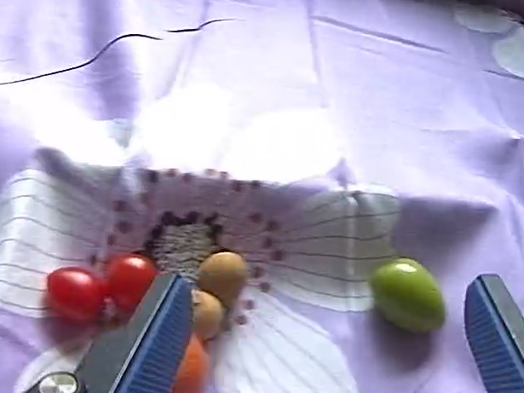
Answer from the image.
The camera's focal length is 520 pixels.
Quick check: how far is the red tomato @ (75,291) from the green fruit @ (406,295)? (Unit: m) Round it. 0.16 meters
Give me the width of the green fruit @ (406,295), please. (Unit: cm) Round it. 3 centimeters
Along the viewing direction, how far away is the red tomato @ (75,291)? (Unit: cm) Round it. 22 centimeters
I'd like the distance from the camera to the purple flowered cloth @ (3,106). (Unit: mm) 285 millimeters
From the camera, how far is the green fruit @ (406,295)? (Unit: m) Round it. 0.26 meters
